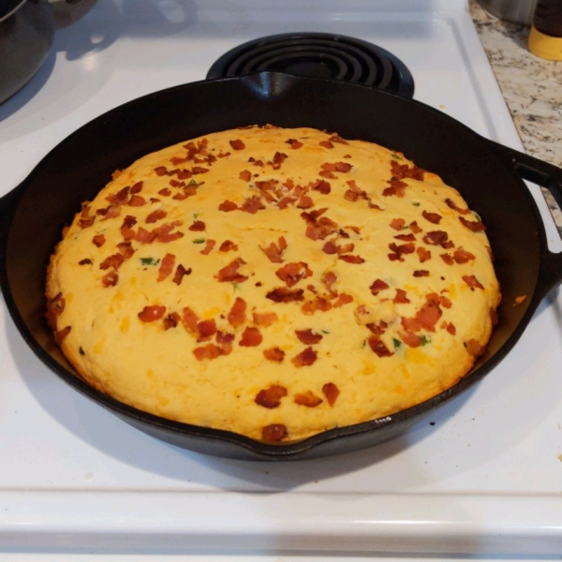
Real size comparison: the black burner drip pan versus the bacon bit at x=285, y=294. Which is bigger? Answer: black burner drip pan
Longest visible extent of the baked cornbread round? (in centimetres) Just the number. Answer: 27.9
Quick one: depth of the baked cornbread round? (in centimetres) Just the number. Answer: 50.5
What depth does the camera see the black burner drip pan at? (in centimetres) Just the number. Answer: 74.5
